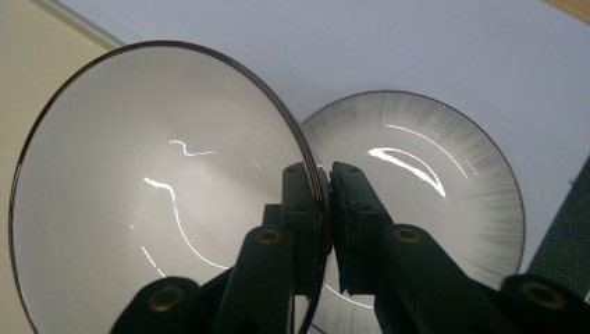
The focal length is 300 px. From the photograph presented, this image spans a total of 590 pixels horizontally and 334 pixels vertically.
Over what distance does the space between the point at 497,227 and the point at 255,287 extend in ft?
0.737

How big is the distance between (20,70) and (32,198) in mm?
208

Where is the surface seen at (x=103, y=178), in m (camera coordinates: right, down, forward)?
(-0.094, 0.006, 0.148)

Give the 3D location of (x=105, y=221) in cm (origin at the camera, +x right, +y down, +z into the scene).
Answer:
(-9.4, 2.8, 15.0)

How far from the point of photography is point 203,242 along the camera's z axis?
163 mm

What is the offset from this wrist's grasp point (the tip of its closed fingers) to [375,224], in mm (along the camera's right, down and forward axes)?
(11, 8, -38)

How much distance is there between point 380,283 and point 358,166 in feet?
0.563

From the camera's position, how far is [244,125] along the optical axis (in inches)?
5.09

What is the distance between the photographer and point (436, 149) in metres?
0.224

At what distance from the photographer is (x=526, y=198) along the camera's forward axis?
9.28 inches

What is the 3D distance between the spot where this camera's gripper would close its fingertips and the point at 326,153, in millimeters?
126

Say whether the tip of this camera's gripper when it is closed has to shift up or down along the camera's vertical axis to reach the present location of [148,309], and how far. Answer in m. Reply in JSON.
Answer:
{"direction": "down", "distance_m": 0.017}

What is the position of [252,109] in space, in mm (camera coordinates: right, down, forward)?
(-16, -22, 118)

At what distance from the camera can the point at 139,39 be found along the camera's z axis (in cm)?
26.4

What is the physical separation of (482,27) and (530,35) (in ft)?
0.131

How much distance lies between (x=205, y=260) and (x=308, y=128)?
4.64 inches

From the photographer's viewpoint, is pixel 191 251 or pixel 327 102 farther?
pixel 327 102

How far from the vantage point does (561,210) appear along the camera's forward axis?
23.4cm

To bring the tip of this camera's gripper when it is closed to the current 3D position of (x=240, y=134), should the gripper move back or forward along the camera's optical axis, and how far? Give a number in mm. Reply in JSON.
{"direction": "forward", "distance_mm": 22}

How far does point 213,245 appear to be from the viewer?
16.2 centimetres

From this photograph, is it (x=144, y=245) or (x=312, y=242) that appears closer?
(x=312, y=242)

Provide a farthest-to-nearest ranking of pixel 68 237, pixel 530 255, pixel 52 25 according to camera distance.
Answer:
pixel 52 25, pixel 530 255, pixel 68 237

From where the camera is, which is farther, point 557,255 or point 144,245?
point 557,255

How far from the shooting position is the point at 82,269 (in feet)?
0.443

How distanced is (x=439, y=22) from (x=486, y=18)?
4.0cm

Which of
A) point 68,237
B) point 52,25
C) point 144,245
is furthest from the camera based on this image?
point 52,25

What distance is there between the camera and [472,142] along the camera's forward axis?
0.216m
